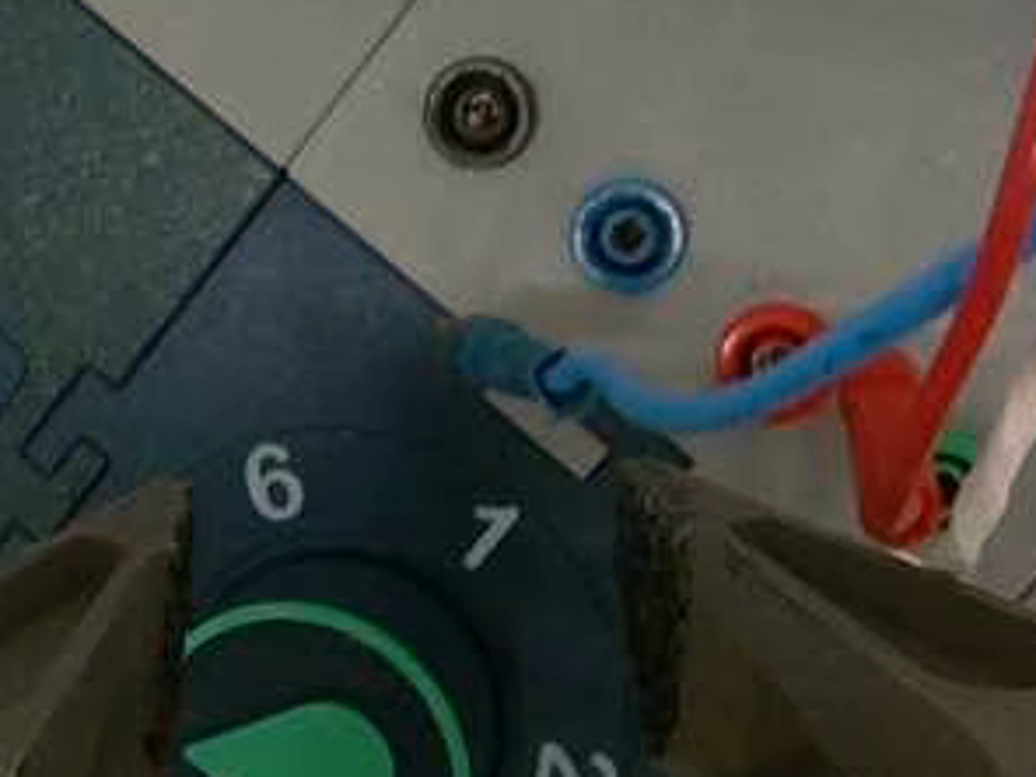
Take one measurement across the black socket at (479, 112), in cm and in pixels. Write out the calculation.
True size ≈ 1.4 cm
Edge pixels: (425, 112), (537, 112)
Size in the image = 537 − 425 = 112 px
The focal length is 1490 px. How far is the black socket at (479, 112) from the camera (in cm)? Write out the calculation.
Depth = focal length × true size / size in the image = 1490 × 1.4 / 112 = 18.6 cm
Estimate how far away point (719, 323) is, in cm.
17.5
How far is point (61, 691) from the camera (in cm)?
8.9
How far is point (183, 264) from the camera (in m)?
0.194
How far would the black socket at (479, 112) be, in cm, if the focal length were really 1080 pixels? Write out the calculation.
Depth = focal length × true size / size in the image = 1080 × 1.4 / 112 = 13.5 cm
